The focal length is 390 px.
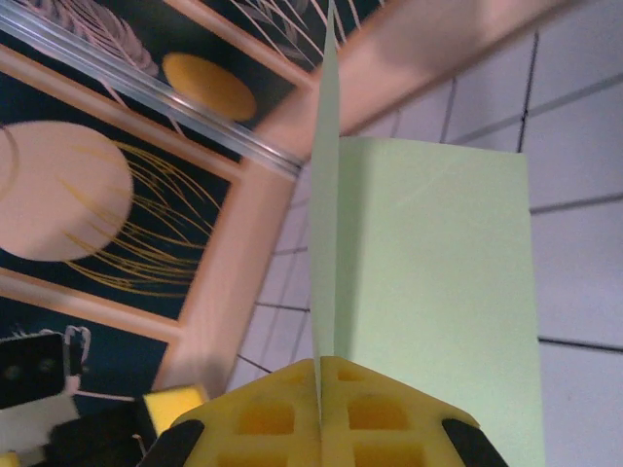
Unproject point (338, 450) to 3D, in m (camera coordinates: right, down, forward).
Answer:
(0.004, 0.031, 0.056)

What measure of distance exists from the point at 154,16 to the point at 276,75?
20.2 centimetres

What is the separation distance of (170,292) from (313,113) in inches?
17.18

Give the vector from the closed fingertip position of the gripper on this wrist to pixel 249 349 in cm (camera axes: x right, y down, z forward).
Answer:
(-11.1, 16.4, 58.6)

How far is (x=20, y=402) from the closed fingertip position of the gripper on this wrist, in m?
0.240

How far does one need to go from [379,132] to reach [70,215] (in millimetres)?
559

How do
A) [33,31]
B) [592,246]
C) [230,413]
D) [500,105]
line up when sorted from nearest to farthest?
[230,413] → [592,246] → [500,105] → [33,31]

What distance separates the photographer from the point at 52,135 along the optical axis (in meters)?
0.685

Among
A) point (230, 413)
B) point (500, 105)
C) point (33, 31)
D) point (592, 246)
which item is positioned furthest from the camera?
point (33, 31)

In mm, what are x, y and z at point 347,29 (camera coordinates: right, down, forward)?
(46, -269, 494)

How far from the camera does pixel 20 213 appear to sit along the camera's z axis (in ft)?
2.133

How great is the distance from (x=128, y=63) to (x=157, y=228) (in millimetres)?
313

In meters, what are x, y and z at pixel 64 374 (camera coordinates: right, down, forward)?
(-0.166, 0.092, 0.256)

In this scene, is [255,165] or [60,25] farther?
[255,165]

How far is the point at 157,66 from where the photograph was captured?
700mm

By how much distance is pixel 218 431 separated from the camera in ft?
0.201

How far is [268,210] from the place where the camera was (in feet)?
2.830

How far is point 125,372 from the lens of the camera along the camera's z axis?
696mm

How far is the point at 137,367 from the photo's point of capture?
707 mm

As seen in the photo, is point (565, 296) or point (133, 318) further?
point (133, 318)

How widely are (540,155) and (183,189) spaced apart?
65.1 centimetres

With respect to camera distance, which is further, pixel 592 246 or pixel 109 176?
pixel 109 176

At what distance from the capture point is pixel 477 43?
43.9 centimetres

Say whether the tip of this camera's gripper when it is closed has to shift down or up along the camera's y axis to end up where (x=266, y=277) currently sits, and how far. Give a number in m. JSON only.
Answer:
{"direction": "down", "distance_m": 0.043}

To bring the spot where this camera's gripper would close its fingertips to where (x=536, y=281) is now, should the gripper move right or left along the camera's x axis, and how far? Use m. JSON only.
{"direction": "right", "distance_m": 0.162}

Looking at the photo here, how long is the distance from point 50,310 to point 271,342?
38.9 cm

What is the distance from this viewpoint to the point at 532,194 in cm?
30.9
